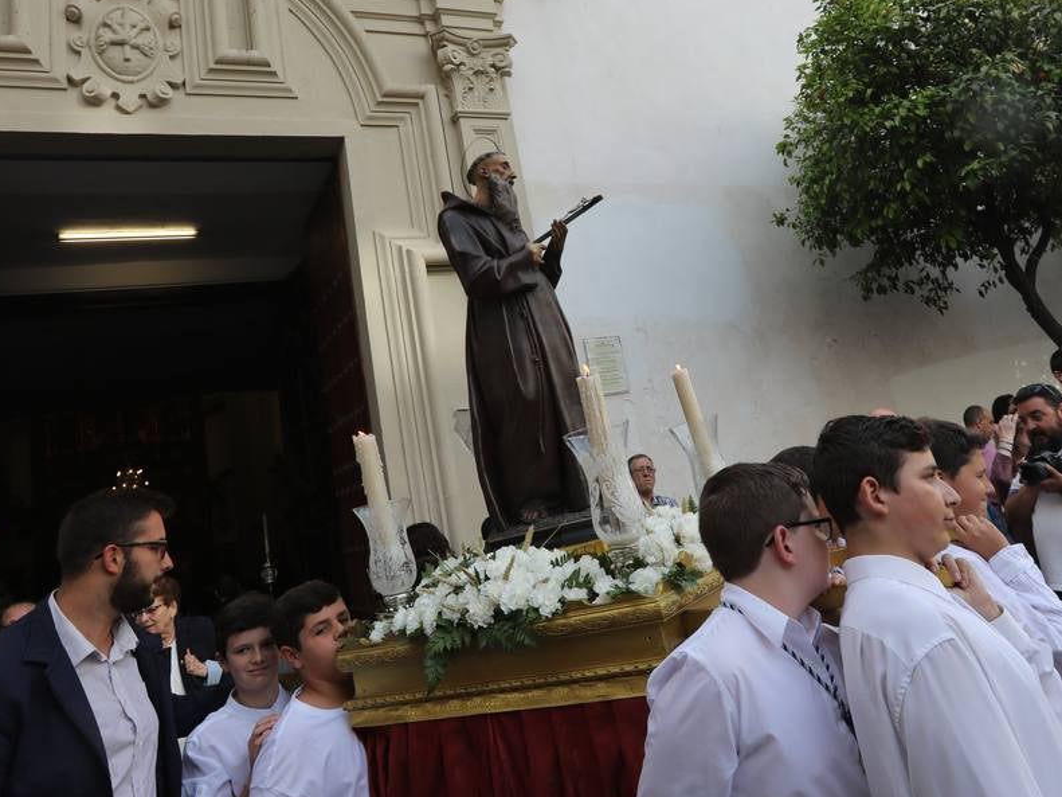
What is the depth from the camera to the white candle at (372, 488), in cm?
303.9
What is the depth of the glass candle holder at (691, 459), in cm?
319.5
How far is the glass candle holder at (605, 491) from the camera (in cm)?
288.5
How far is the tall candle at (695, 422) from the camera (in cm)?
316.0
